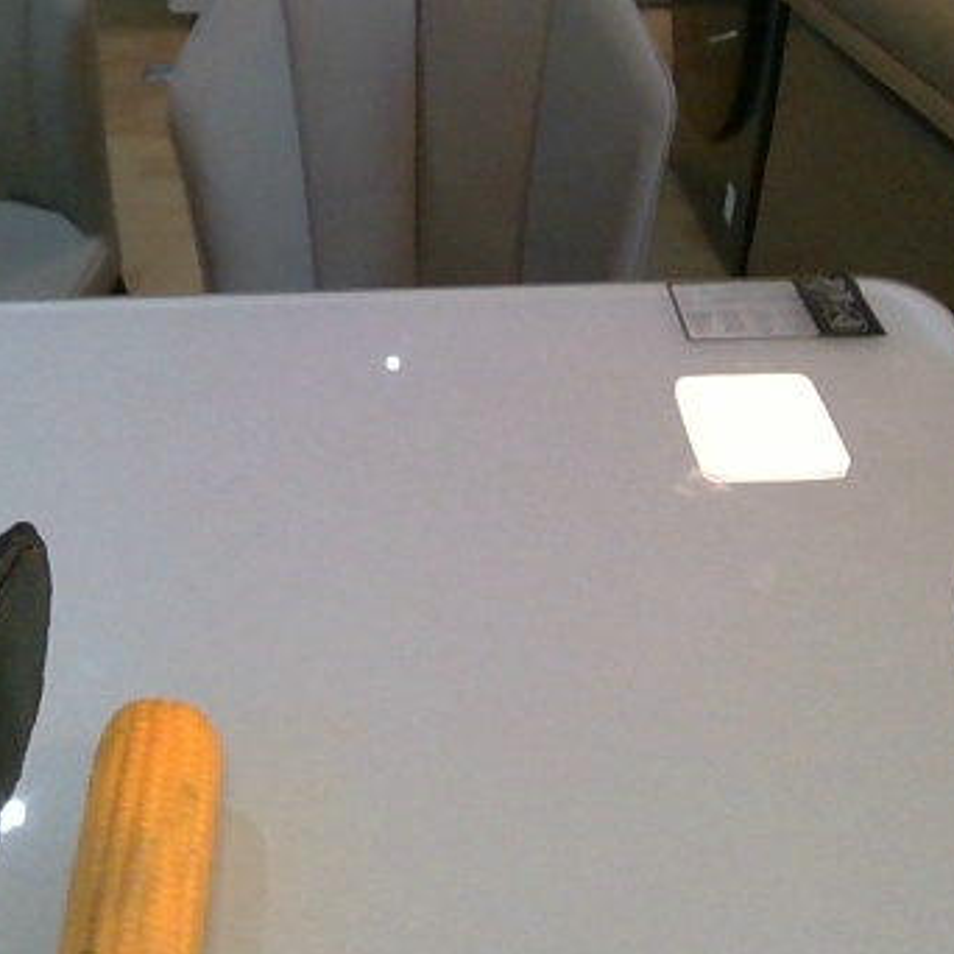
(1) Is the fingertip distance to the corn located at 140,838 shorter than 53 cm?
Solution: yep
